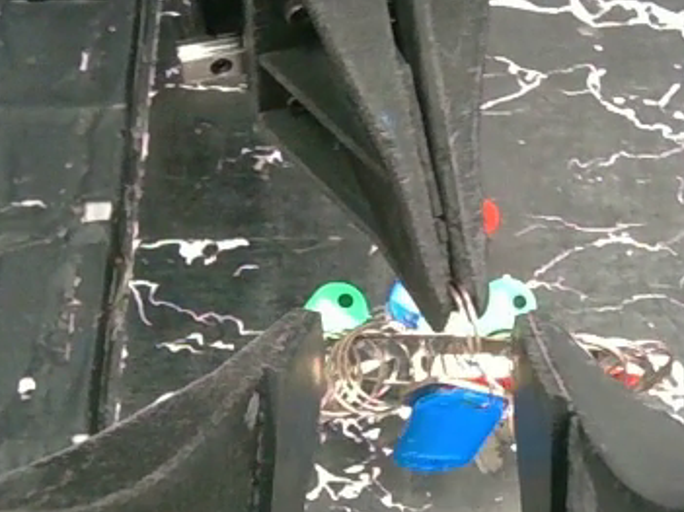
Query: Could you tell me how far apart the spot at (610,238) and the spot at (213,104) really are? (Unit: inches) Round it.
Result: About 7in, straight-line.
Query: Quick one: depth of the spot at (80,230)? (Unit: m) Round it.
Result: Approximately 0.36m.
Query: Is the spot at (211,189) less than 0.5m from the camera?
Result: Yes.
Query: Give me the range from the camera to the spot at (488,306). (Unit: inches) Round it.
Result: The spot at (488,306) sits about 8in away.
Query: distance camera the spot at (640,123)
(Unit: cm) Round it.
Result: Its depth is about 37cm.
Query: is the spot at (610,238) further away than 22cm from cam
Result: Yes.
